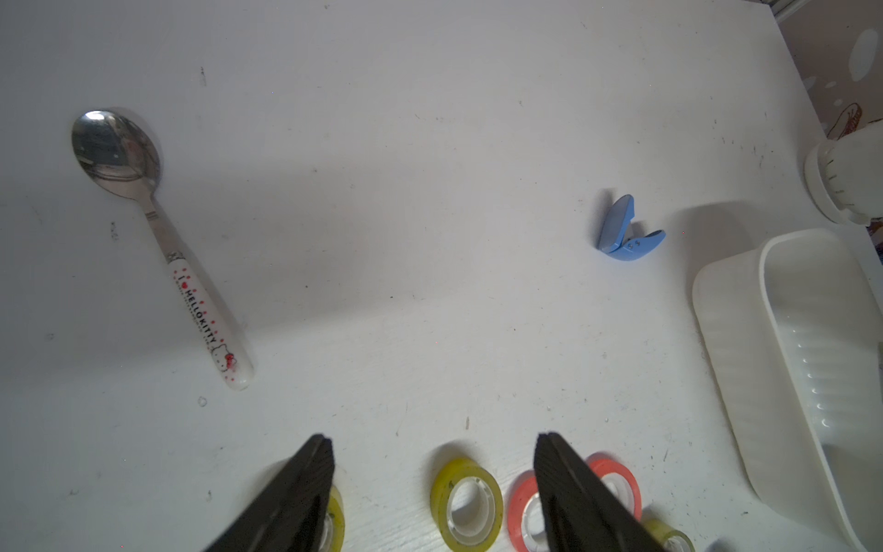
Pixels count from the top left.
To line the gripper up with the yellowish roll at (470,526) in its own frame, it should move 0.023 meters to the right and 0.148 meters down.
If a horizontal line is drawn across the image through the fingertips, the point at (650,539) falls below it.
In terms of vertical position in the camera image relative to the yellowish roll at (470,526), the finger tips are further up.
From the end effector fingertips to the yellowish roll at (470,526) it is 0.158 meters.
